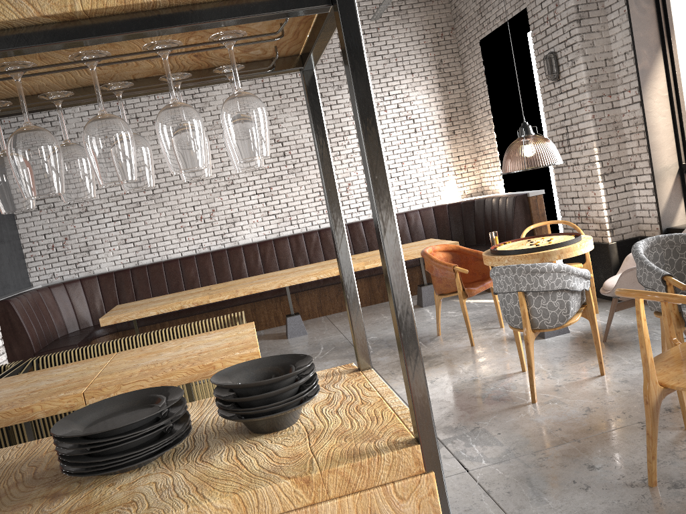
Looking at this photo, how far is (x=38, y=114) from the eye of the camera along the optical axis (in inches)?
323

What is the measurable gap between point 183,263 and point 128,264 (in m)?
0.94

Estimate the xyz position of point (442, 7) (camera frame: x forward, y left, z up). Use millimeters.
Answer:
(9157, -1534, 3670)

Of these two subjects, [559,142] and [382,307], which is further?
[382,307]

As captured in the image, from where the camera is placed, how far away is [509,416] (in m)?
3.73

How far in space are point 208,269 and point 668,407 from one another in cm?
610

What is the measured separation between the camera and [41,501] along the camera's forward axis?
1.28 metres

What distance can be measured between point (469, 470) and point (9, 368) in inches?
144

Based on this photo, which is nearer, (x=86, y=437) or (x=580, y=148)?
(x=86, y=437)

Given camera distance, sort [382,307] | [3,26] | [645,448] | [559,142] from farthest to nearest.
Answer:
1. [382,307]
2. [559,142]
3. [645,448]
4. [3,26]

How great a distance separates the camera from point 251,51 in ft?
5.02

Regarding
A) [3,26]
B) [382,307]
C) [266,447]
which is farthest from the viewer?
[382,307]

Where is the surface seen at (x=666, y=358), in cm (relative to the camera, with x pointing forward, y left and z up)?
(293, -160, -56)

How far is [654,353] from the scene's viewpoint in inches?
171

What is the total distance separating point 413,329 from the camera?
1189 mm

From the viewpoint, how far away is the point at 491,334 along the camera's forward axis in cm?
561

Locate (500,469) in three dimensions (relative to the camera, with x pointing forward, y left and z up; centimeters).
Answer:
(311, -83, -118)

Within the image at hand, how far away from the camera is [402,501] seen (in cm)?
120

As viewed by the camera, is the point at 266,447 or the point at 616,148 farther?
the point at 616,148

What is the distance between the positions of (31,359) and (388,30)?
22.1ft

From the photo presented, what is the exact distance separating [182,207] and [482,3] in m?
5.09

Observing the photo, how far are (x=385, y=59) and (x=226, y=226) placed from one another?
349 cm

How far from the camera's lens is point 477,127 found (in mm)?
9111
